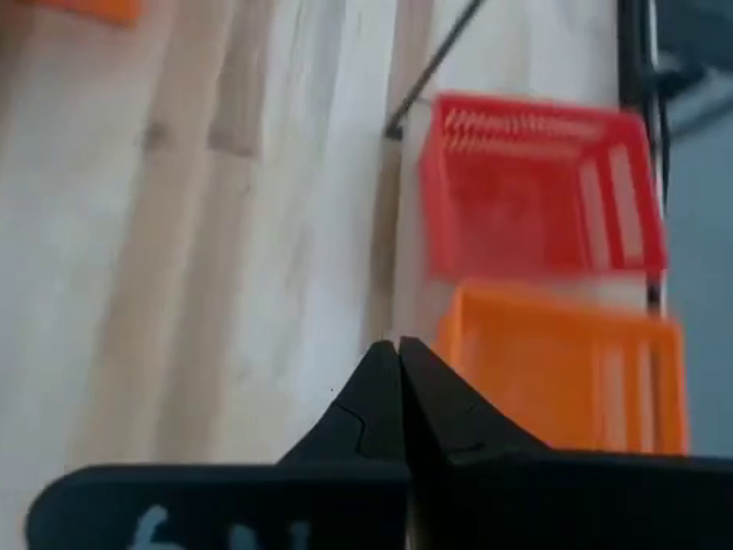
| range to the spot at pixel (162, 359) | 0.316 m |
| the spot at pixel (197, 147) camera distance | 0.352 m |
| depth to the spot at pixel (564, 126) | 0.344 m |
